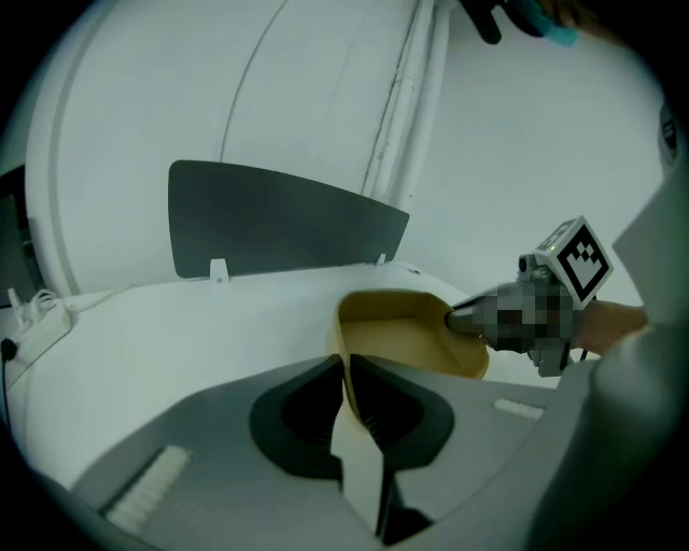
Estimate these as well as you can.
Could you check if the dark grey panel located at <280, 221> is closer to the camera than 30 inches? yes
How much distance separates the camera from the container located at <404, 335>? roughly 6.8 inches
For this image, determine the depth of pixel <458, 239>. roughly 27.8 inches
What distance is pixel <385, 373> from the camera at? roughly 3.0 inches
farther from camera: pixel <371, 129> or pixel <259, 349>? pixel <371, 129>
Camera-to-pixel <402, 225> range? roughly 27.1 inches
